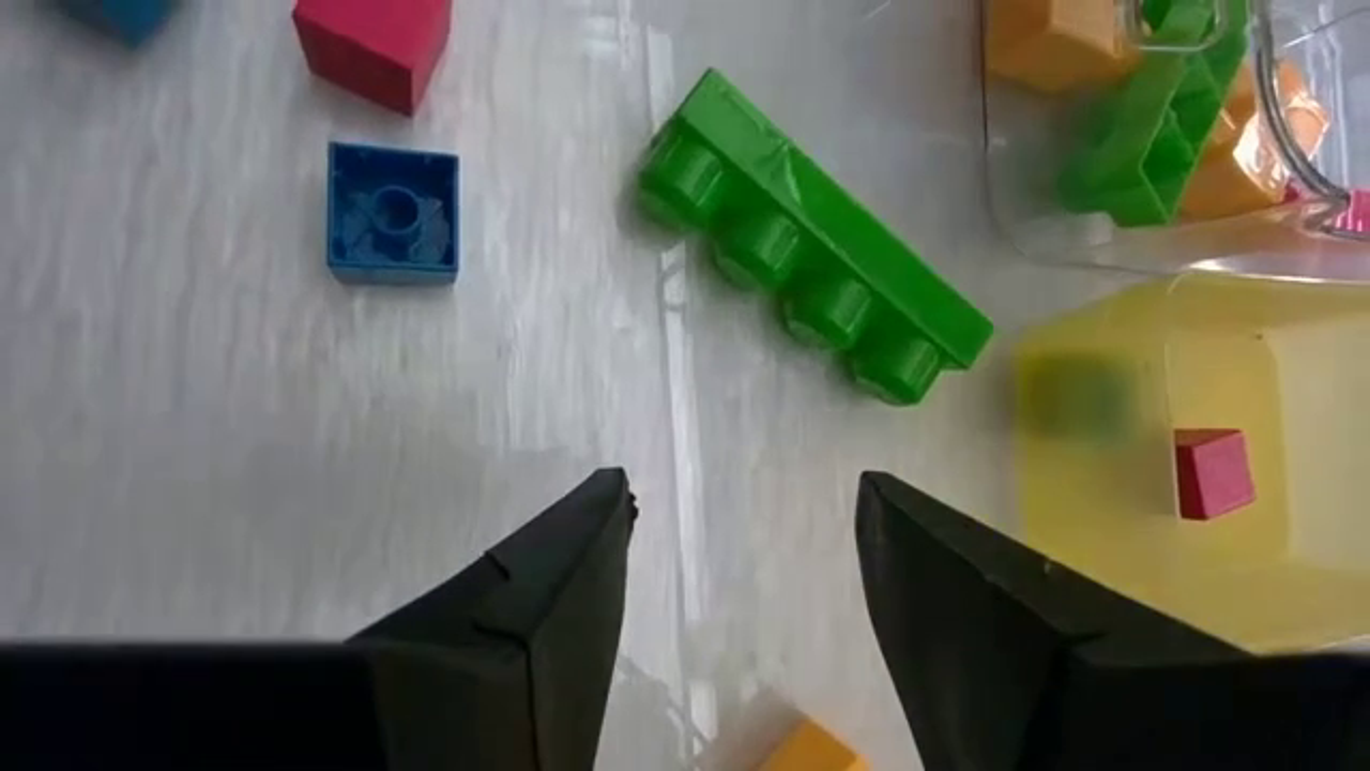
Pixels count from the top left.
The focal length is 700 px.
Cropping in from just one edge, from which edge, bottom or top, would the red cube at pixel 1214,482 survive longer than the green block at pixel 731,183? top
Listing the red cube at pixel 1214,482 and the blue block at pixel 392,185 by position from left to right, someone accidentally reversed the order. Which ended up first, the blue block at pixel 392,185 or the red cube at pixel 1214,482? the red cube
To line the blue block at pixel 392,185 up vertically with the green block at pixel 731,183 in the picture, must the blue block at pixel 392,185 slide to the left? no
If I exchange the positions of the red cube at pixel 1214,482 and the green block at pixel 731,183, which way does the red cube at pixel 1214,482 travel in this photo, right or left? left
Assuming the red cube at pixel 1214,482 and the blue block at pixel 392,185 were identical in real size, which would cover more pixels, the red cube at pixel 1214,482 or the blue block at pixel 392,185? the blue block
